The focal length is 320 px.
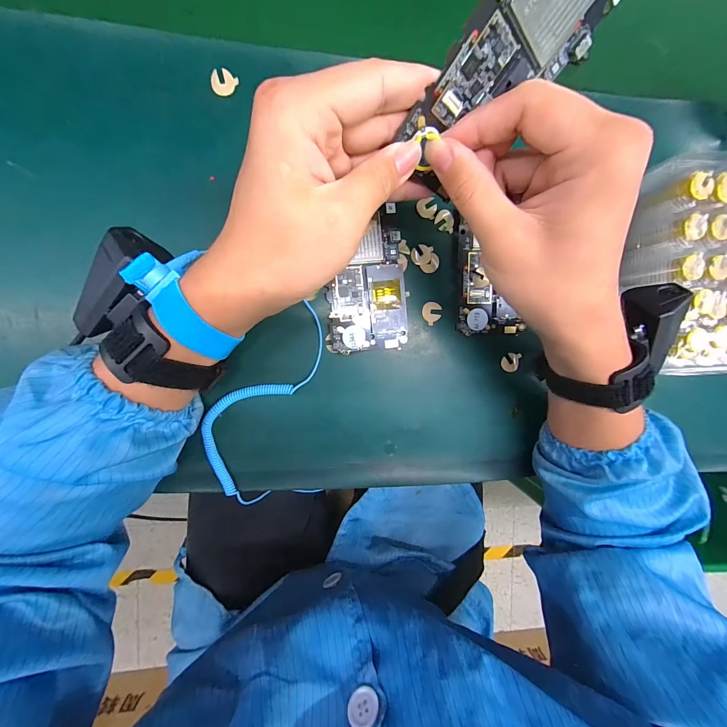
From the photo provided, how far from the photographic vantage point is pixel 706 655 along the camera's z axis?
0.201 m

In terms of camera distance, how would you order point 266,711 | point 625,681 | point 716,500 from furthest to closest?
point 716,500, point 625,681, point 266,711

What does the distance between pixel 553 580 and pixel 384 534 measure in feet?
0.761

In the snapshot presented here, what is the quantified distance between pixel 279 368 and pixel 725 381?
847mm

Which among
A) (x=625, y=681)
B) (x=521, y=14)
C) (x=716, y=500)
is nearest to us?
(x=521, y=14)

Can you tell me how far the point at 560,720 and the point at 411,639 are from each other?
0.291 feet

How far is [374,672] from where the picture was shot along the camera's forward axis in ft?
0.691

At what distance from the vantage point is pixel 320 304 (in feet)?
0.877

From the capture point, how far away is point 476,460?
30.6 cm

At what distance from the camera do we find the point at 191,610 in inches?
15.06

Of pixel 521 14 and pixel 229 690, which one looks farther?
pixel 229 690

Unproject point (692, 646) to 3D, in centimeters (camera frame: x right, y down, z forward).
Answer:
(21.3, 18.3, 20.7)

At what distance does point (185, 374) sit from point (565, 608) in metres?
0.336

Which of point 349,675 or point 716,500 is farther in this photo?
point 716,500

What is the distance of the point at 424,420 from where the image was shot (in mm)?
298

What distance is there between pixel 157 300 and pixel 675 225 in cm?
37.3

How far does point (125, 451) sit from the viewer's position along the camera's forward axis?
18.2 centimetres

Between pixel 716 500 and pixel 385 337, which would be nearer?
pixel 385 337

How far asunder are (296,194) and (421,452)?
0.237 m

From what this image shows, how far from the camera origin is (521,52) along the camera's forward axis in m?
0.161

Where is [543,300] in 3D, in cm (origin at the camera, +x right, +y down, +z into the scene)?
(9.9, -3.5, 17.6)

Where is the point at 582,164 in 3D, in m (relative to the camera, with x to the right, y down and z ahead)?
(0.097, -0.088, 0.141)

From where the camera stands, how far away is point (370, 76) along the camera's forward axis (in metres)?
0.142
